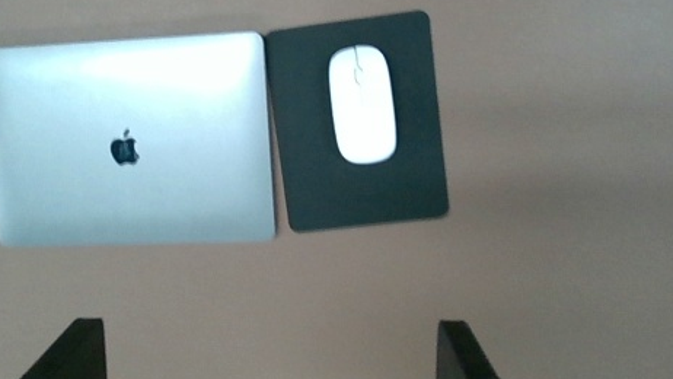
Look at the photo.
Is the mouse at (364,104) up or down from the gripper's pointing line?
Up.

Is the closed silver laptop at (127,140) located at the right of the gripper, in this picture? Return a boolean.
False

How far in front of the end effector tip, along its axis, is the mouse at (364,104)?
39.4cm.

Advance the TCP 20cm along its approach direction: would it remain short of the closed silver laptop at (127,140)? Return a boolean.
True

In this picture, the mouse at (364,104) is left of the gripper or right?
Right.

